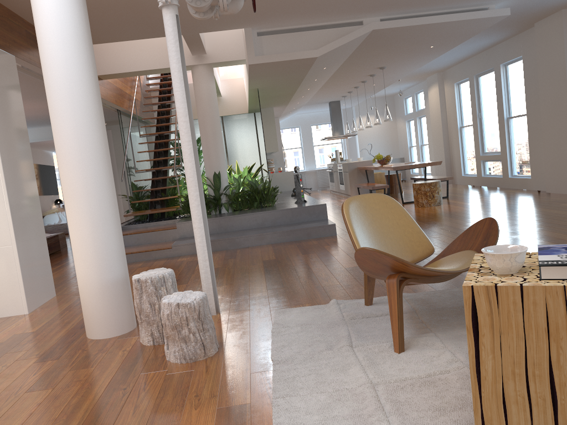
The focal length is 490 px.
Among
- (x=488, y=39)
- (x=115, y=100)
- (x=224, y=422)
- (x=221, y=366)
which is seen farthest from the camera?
(x=488, y=39)

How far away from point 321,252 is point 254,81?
325 cm

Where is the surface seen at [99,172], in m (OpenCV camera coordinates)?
(-1.19, -0.26, 3.17)

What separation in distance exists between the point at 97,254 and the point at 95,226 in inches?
7.3

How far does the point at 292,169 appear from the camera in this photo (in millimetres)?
16310

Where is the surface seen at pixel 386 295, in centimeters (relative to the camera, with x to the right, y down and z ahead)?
(71, 58, 340)

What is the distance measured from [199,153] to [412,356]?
27.4ft

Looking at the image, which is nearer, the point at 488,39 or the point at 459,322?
the point at 459,322

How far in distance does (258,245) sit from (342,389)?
13.8 ft

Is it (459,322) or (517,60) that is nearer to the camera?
(459,322)

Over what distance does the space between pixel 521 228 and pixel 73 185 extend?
14.5ft

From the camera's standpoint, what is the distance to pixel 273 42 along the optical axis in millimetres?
6245

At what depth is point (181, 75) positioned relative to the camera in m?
3.27

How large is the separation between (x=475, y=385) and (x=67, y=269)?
568cm

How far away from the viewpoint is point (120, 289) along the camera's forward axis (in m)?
3.26

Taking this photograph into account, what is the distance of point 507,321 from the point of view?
5.18 ft

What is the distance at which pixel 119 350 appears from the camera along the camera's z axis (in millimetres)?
2961

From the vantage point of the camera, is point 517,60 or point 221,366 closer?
point 221,366

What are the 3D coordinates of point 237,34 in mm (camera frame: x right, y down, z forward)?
(-674, -2595, 7159)

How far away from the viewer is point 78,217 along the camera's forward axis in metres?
3.14

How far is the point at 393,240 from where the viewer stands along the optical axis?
300 centimetres

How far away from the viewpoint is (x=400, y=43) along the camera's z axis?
723cm

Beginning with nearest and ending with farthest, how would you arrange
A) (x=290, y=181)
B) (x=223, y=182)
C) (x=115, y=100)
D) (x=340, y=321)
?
1. (x=340, y=321)
2. (x=223, y=182)
3. (x=115, y=100)
4. (x=290, y=181)
